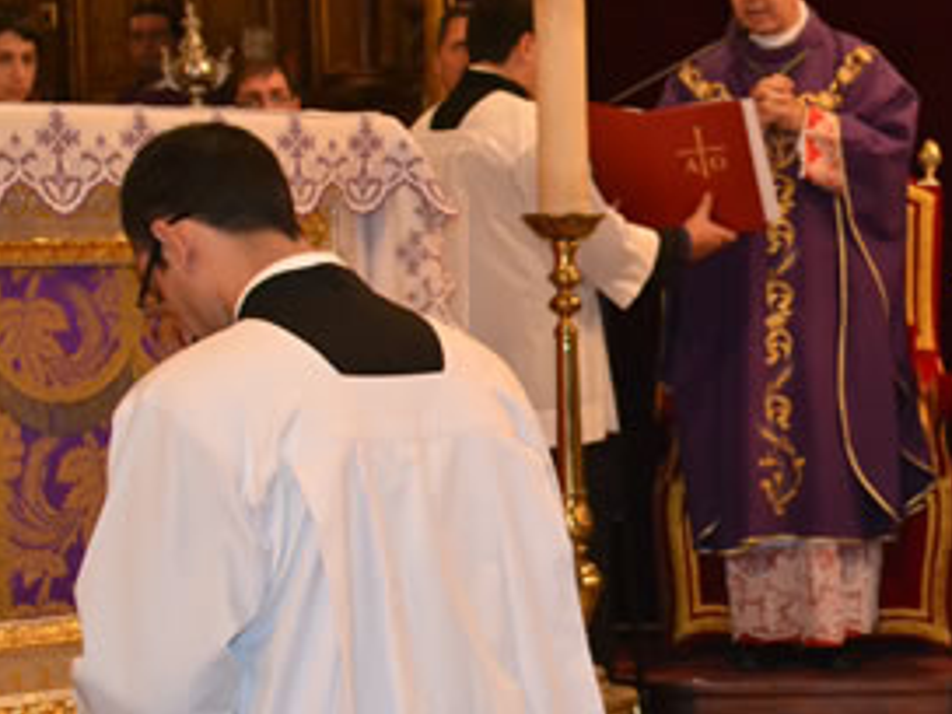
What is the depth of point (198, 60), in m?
6.29
